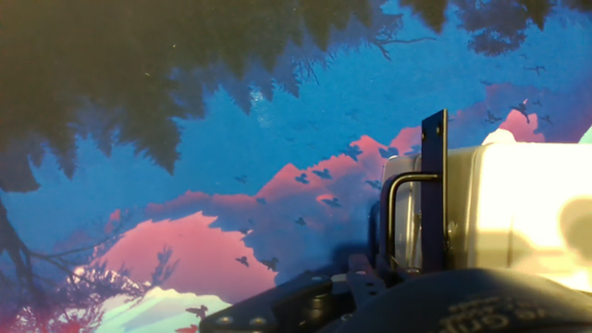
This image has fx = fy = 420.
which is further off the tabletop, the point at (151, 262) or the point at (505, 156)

The point at (505, 156).

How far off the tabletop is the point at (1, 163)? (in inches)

About 0.0 in.

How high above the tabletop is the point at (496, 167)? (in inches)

About 7.7 in.

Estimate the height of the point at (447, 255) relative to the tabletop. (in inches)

About 6.8 in.

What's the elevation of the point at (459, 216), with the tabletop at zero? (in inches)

About 7.0 in.

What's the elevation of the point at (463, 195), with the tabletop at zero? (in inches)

About 7.1 in.

